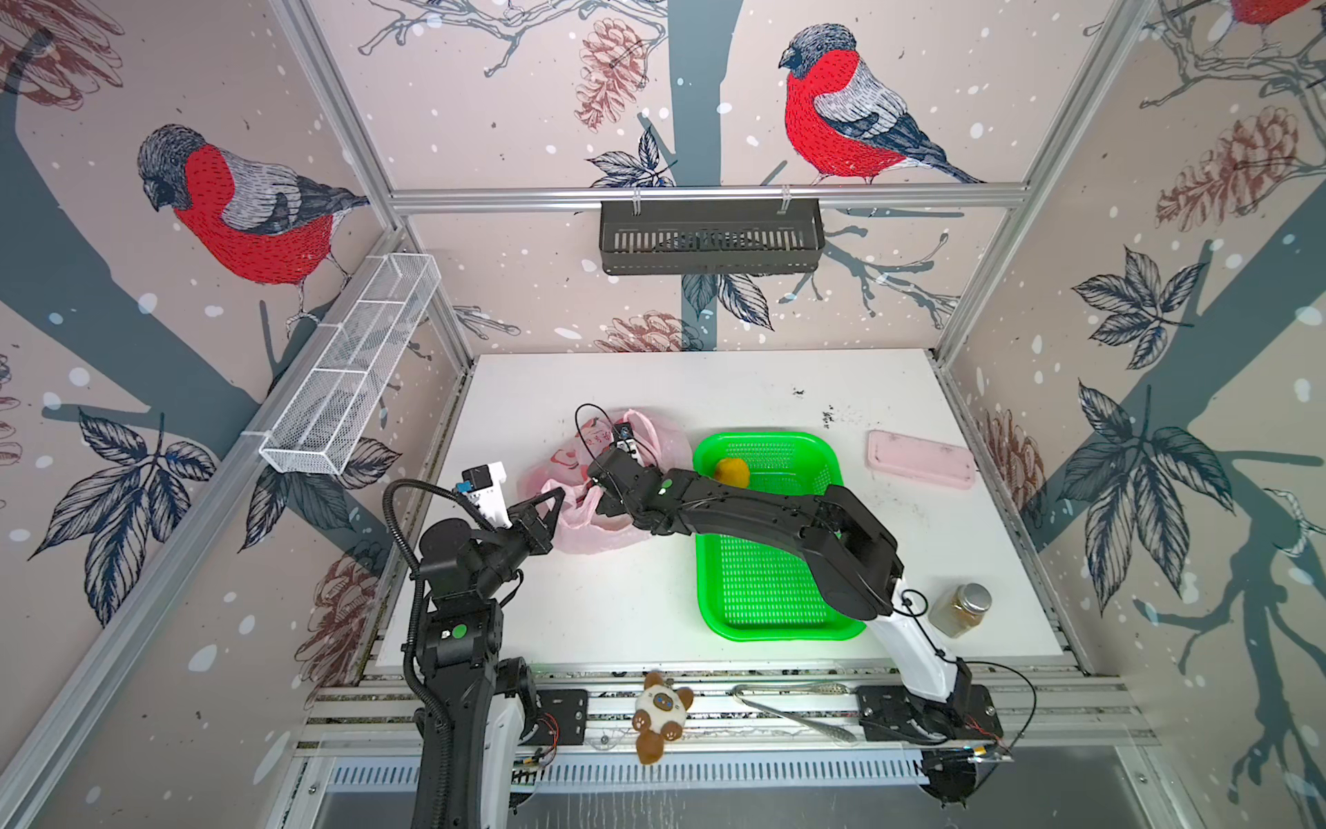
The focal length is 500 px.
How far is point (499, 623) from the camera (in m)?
0.599
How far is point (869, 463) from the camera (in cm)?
102.6
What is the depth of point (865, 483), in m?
1.018
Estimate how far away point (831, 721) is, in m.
0.753
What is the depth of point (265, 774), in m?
0.675
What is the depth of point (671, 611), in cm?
85.8
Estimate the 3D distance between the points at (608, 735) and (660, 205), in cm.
89.9
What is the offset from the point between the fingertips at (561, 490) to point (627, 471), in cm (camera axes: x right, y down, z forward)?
10.6, -3.7, -5.6
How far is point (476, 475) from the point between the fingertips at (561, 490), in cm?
13.6
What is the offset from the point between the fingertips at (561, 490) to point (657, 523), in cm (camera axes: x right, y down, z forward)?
15.0, 2.6, -9.8
